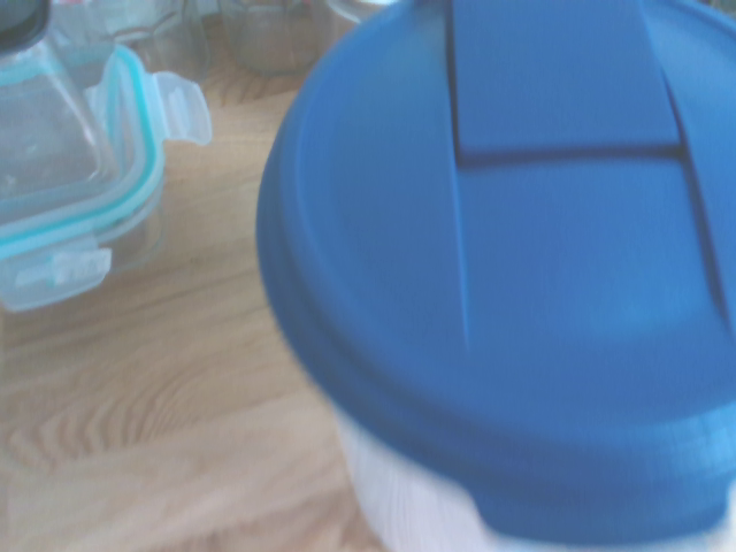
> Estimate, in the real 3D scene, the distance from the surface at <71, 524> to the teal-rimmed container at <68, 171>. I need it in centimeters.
16.3 cm
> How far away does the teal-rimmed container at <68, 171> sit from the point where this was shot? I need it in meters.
0.333 m
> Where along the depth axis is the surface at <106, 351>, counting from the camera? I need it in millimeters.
362 mm
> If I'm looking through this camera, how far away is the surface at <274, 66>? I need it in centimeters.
45.4 cm
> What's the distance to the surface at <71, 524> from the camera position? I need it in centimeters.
31.8 cm
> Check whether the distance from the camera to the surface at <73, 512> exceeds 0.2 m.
yes
